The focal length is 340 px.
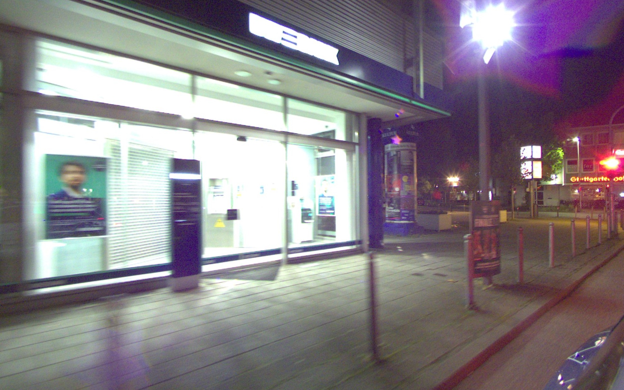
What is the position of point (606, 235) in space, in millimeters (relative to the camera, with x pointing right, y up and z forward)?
(10862, -1438, 12451)

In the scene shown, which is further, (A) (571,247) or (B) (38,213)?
(A) (571,247)

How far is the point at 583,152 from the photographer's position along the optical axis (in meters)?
42.9

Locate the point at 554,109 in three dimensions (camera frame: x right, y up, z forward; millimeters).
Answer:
(30439, 10327, 42266)

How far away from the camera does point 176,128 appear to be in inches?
225

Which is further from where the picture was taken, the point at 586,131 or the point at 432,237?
the point at 586,131

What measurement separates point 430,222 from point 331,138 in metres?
8.27

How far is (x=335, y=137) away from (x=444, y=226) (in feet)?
27.7

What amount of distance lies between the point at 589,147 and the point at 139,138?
53.1 m

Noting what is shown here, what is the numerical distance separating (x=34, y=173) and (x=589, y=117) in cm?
5737

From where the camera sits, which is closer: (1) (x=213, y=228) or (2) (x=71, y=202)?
(2) (x=71, y=202)

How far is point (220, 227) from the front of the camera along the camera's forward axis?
31.5 ft

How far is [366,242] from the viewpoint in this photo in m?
10.2

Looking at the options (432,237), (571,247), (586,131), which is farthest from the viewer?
(586,131)

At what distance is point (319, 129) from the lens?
1006cm

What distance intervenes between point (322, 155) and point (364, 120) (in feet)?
9.04

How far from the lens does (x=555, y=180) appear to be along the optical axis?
146ft

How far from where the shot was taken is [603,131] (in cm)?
4234

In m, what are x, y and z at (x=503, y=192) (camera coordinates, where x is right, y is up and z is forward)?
(30.74, 0.43, 54.18)

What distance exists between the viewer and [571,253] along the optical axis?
27.4 feet

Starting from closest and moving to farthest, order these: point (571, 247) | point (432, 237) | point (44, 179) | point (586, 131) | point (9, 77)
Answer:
point (9, 77) < point (44, 179) < point (571, 247) < point (432, 237) < point (586, 131)

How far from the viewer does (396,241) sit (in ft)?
33.8

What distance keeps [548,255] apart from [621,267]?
4.21ft
